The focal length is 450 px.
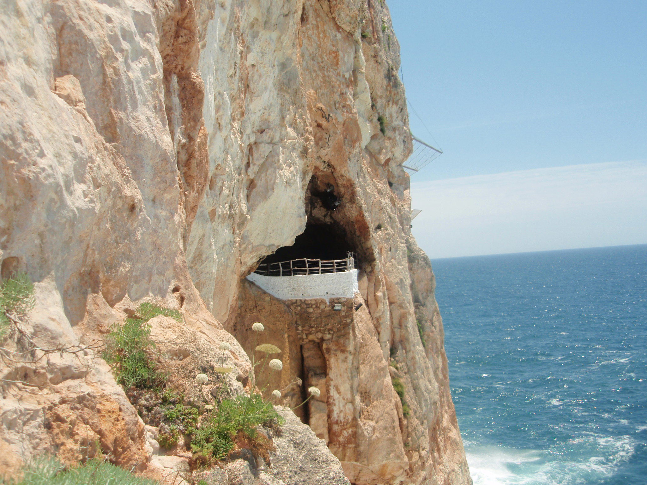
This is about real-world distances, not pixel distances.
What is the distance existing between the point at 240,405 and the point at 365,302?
12.8m

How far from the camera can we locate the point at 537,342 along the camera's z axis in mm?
46281

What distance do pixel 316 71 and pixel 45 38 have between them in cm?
1270

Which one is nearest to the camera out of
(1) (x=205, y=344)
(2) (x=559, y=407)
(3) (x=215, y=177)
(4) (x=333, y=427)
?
(1) (x=205, y=344)

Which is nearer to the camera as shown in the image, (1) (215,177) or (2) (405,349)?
(1) (215,177)

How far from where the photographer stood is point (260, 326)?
6695 mm

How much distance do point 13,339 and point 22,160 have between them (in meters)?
1.65

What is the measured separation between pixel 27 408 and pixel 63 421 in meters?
0.36

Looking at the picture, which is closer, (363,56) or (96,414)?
(96,414)

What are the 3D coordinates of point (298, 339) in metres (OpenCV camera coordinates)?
(-0.83, 3.27, 15.21)

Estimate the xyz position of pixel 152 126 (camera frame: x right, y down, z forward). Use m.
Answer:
(-2.55, -1.73, 6.78)

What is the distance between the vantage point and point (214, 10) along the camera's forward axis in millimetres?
9539

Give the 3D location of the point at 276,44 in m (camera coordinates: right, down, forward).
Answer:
(-1.40, -5.88, 13.49)

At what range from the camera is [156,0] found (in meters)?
7.27

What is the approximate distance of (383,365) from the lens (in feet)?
55.5

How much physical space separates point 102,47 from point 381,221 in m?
15.7

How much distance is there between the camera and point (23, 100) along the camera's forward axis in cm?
437

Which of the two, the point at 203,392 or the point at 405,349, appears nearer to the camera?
the point at 203,392

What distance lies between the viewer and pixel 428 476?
18375 mm

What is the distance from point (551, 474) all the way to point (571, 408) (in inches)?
329

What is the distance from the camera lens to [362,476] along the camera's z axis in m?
15.4

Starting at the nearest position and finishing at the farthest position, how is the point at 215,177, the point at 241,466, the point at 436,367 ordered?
the point at 241,466, the point at 215,177, the point at 436,367

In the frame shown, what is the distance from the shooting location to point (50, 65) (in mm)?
5230
